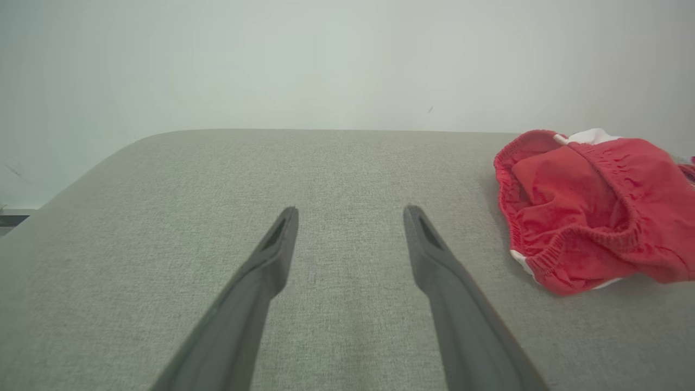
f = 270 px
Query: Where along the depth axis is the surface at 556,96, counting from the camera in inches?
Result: 24.6 in
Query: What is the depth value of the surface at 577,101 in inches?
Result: 25.0 in
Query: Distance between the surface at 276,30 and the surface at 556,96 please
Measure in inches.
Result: 26.2 in
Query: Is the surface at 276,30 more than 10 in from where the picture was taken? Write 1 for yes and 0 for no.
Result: 1
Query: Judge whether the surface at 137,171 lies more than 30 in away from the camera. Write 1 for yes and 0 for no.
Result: 0
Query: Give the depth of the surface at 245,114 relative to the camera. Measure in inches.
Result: 23.5 in
